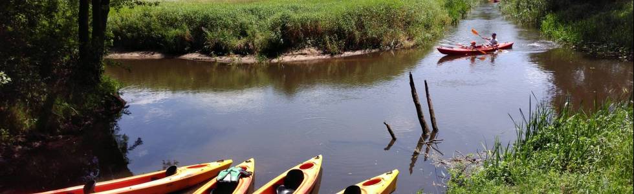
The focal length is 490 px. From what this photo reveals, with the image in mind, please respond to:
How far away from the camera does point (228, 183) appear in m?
7.99

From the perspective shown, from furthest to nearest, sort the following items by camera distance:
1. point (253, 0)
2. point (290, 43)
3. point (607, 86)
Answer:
point (253, 0) > point (290, 43) > point (607, 86)

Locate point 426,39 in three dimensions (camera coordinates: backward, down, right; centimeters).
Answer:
(-2209, -256, 491)

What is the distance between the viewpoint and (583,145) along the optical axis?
736 centimetres

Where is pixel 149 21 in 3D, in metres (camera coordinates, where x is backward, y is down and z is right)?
(-21.72, -3.34, -7.39)

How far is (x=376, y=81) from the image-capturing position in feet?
53.5

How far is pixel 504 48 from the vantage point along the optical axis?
64.1ft

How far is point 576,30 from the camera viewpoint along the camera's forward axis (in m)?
18.8

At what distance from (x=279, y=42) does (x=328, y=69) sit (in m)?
2.63

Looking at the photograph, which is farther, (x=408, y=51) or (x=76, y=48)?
(x=408, y=51)

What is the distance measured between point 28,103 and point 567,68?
51.8 ft

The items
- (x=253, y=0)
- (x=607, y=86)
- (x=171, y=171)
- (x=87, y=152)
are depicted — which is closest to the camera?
(x=171, y=171)

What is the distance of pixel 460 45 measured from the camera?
20.0 m

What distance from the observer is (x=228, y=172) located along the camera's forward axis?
8094mm

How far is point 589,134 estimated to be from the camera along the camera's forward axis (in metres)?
7.58

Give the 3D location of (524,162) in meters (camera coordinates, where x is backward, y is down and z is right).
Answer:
(-7.30, 0.97, 3.08)

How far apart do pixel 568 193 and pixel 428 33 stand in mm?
16951

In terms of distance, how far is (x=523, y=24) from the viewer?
2581 cm

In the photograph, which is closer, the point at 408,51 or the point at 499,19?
the point at 408,51

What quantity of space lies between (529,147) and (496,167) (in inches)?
32.5

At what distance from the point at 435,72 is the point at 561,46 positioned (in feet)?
20.8

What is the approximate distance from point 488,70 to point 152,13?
14.4 m

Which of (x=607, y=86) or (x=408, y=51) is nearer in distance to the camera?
(x=607, y=86)
